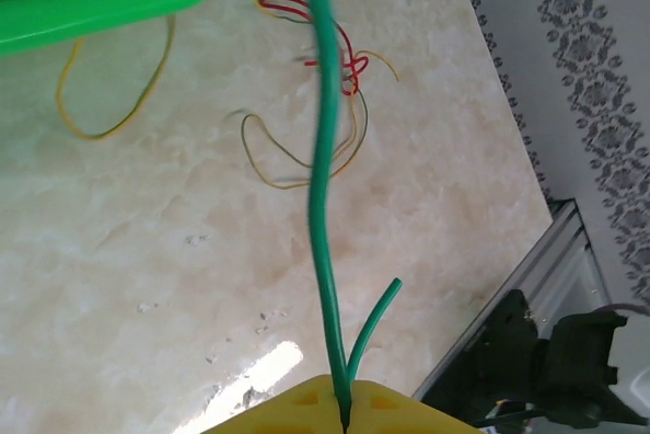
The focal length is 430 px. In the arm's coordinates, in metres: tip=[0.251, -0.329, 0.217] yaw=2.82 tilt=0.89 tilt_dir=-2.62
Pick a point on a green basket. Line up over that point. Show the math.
Green basket: at (42, 12)
Going straight down, the gripper lands at: (125, 347)
Error right in the image ~ -0.060 m
Error up in the image ~ 0.129 m
Image right, in the arm's axes = (cos(yaw), sin(yaw)) = (cos(2.82), sin(2.82)) = (-0.949, 0.316)
Image up, in the arm's axes = (-sin(yaw), cos(yaw)) = (-0.316, -0.949)
Move = error right * image right + error up * image up = -0.060 * (-0.949, 0.316) + 0.129 * (-0.316, -0.949) = (0.016, -0.141) m
Target = tip + move = (0.251, -0.329) + (0.016, -0.141) = (0.267, -0.470) m
Length of the move = sqrt(0.016**2 + (-0.141)**2) = 0.142 m
Lined up already (within 0.02 m)? 0.142 >= 0.02, so no
